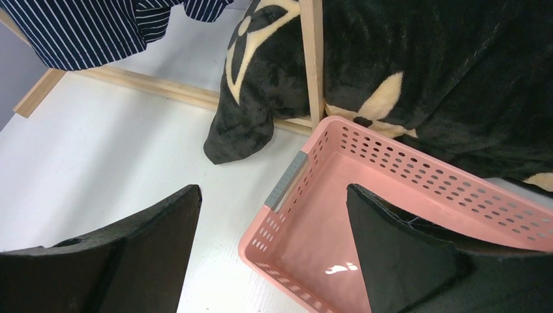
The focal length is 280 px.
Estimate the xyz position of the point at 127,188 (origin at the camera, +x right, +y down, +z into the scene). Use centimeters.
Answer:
(-24.4, 5.2, 46.4)

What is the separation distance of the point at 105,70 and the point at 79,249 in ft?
2.016

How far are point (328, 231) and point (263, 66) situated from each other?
0.749 feet

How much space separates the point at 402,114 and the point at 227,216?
0.270m

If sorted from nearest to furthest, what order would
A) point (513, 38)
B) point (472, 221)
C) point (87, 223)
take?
point (513, 38)
point (472, 221)
point (87, 223)

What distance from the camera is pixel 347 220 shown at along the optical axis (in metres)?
0.382

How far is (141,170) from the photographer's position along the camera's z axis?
474 millimetres

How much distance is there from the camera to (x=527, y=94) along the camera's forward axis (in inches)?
9.90

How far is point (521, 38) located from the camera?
0.241 metres

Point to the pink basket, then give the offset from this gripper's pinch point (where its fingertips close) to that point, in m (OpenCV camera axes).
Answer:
(391, 156), offset (0.148, -0.018, 0.205)

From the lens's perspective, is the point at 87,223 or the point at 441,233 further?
the point at 87,223

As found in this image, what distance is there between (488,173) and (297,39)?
10.80 inches

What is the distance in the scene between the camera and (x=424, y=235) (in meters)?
0.078

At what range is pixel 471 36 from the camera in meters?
0.251

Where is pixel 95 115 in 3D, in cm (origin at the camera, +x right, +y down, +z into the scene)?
(-35.2, -8.2, 54.8)

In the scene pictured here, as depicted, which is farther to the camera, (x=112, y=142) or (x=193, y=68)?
(x=193, y=68)

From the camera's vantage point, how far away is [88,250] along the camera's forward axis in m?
0.063

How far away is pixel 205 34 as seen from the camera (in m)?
0.595
